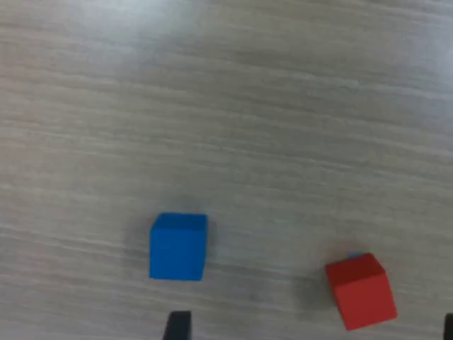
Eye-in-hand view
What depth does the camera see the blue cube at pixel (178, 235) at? 0.202 m
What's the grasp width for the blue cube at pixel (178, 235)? 0.026 m
